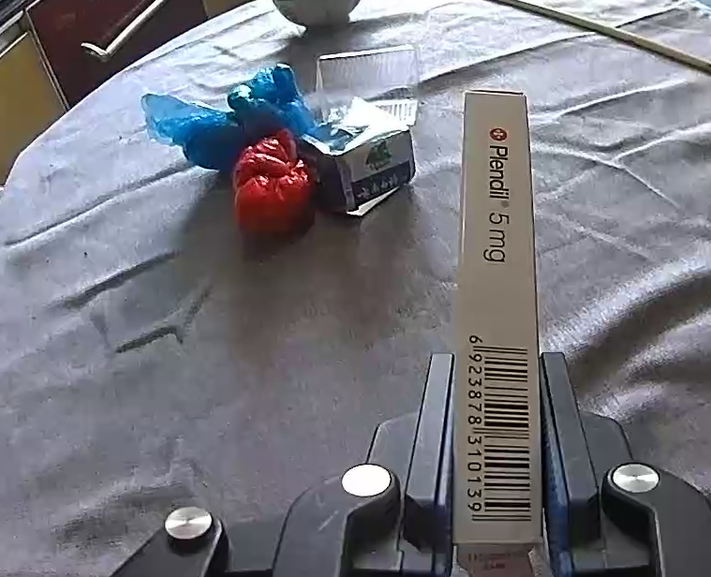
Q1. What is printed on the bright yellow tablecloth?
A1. The tablecloth isn't bright yellow; it is a plain greyish cloth with creases.

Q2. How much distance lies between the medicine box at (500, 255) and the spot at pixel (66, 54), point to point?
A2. about 90.1 centimeters

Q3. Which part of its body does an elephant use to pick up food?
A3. An elephant uses its trunk to pick up food.

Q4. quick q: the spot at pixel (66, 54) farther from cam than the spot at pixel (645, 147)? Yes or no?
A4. yes

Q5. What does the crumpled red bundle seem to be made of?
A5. It seems to be made of thin, shiny plastic, like a bag.

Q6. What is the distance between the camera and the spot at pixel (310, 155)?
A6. about 37.8 centimeters

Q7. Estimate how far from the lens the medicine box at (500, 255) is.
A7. about 10.9 centimeters

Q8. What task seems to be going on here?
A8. A gripper seems to be picking up or moving a narrow Plendil box over a table.

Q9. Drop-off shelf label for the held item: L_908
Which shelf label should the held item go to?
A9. Shelf label L_908

